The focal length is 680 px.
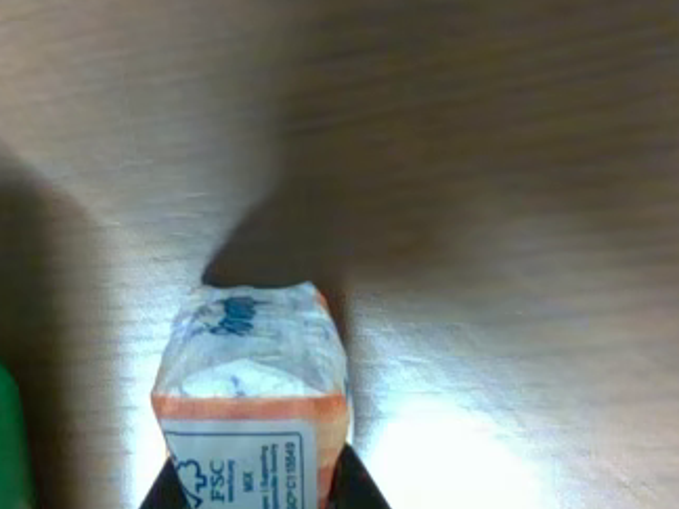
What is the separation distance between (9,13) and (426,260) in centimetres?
9.0

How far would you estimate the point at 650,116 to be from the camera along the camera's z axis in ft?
0.389

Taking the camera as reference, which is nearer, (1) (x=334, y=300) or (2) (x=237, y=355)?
(2) (x=237, y=355)

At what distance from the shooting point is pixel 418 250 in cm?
12.4

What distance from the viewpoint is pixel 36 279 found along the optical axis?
0.129m

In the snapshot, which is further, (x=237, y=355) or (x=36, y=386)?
(x=36, y=386)

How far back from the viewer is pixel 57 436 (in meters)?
0.135

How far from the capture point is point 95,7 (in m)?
0.119

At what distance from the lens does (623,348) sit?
0.126 metres

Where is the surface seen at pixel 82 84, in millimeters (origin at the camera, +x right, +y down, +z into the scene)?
(-48, -32, 122)

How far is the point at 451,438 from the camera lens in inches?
5.14

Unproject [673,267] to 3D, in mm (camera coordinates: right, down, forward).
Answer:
(56, 2, 123)

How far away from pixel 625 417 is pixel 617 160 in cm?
4.6

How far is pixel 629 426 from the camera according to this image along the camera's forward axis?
0.421 feet

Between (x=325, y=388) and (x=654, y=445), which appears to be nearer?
(x=325, y=388)

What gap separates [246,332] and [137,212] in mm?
54

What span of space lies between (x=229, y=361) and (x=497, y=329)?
0.064 metres

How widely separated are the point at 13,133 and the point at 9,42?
0.017 m

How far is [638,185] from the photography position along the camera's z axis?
12.1 cm

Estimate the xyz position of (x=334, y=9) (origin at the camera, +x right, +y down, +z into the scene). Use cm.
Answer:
(-0.1, -4.2, 11.8)
